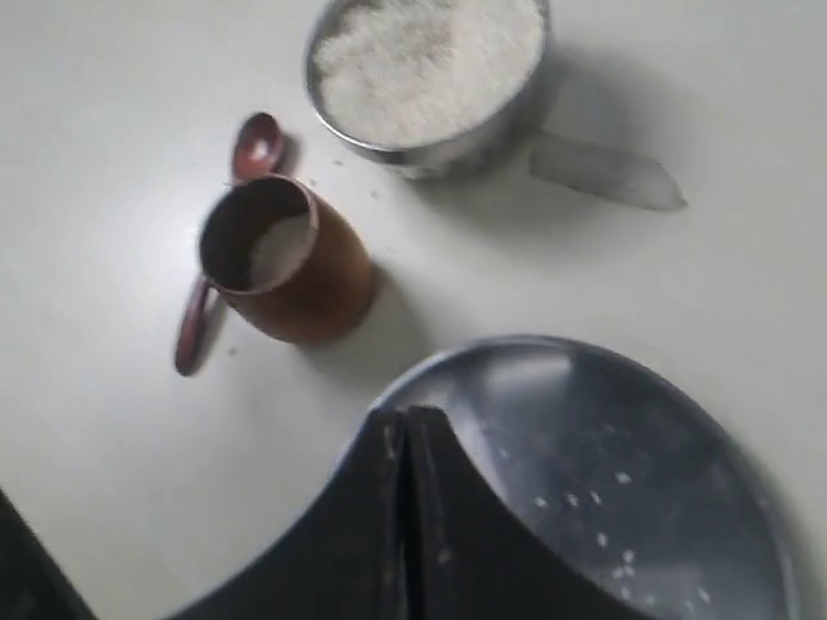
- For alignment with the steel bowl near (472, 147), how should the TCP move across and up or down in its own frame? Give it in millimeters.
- Aligning the claw with the steel bowl near (472, 147) in gripper coordinates takes 34 millimeters to the right and 24 millimeters up.
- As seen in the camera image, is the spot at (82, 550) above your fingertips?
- No.
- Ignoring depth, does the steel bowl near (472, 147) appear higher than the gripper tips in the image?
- Yes.
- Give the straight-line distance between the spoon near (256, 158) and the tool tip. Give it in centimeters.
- The distance separating the spoon near (256, 158) from the fingertips is 35.4 centimeters.
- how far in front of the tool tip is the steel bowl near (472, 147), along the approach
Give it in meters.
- To be level with the steel bowl near (472, 147), the gripper must still advance 0.223 meters.
